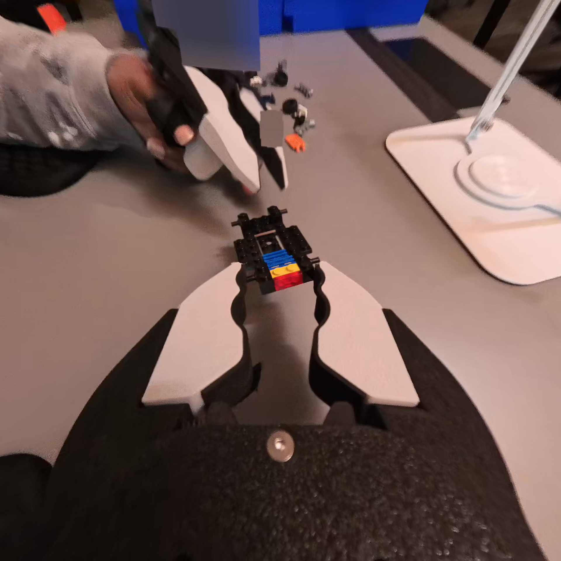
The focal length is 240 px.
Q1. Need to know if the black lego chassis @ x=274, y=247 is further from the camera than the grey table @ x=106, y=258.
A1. no

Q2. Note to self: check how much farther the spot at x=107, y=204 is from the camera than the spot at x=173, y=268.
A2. Roughly 3.9 cm.

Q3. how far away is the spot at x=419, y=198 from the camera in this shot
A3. It's 24.8 cm away.

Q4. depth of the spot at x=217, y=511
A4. Its depth is about 4.1 cm.

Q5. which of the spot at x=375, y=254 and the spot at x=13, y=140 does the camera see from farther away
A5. The spot at x=13, y=140 is the more distant one.

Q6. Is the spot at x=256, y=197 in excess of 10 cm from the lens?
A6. yes

